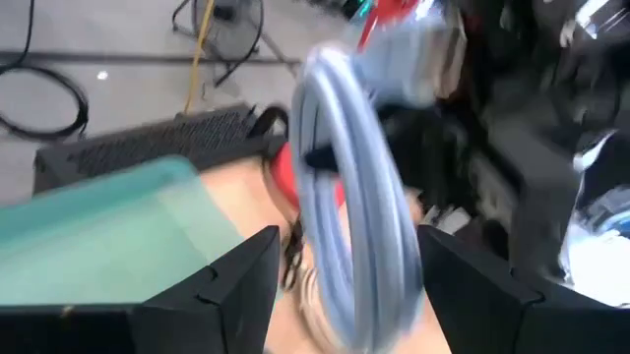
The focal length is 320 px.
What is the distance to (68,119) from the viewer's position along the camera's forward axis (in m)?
1.19

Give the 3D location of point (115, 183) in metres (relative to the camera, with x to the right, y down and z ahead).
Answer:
(-0.204, 0.003, 0.320)

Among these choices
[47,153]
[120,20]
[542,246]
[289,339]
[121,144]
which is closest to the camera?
[542,246]

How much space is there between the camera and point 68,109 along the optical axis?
1.21 m

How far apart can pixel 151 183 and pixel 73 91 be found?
123.4 cm

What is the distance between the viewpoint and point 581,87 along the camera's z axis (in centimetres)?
15.2

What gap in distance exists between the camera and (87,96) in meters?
1.26

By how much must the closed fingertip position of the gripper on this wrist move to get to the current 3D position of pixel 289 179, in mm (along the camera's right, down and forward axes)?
(-53, -21, 382)

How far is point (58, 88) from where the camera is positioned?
1.22 metres

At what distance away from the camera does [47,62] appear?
123.7cm

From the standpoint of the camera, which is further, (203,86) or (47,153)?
(203,86)

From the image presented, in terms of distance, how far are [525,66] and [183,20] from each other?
207.6cm

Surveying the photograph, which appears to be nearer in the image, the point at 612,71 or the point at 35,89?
the point at 612,71

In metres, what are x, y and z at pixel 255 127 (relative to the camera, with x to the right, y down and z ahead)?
(-0.105, -0.090, 0.537)

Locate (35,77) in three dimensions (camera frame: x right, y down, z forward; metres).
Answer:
(-1.065, -0.391, 1.192)

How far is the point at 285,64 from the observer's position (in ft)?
6.95

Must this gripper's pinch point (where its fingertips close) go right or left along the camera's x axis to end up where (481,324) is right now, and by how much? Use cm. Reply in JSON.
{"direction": "right", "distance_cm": 2.7}

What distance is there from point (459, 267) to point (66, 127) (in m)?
1.47

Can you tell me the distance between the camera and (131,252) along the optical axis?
31.4cm

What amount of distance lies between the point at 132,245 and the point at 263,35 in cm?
205.8

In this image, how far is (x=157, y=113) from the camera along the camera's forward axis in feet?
4.60

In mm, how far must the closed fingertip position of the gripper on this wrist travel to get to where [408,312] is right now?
30

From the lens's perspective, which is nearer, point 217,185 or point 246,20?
point 217,185

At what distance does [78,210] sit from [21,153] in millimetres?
1080

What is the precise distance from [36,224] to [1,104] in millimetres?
1202

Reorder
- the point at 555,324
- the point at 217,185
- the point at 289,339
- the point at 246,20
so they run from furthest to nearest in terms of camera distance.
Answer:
the point at 246,20
the point at 217,185
the point at 289,339
the point at 555,324

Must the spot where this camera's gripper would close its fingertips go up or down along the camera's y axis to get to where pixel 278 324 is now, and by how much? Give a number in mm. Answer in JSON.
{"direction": "down", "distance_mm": 146}
